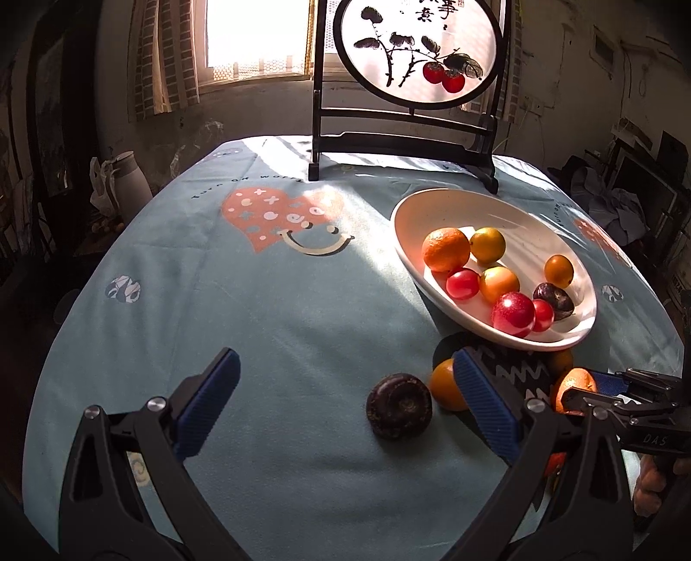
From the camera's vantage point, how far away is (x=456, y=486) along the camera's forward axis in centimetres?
11.5

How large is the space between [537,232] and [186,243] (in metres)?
0.45

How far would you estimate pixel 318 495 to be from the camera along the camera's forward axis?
0.370ft

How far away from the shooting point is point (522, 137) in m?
0.95

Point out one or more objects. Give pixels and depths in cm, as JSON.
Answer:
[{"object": "small orange", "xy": [447, 385], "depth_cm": 14.4}, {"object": "dark fruit", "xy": [399, 406], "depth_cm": 14.2}]

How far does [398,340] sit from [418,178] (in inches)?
13.14

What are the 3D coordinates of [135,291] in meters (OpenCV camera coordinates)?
(-0.205, 0.018, 0.200)

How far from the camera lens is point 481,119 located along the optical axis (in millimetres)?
436

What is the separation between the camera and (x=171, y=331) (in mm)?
181

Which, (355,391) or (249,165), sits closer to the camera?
(355,391)

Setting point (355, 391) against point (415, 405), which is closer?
point (415, 405)

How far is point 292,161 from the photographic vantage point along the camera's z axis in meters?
0.46

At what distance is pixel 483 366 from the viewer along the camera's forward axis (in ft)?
0.29

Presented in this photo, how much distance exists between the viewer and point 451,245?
0.22m

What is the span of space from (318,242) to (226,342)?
14.2 cm

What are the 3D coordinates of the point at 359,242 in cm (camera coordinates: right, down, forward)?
(1.5, -3.4, 28.6)

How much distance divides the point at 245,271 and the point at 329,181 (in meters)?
0.21
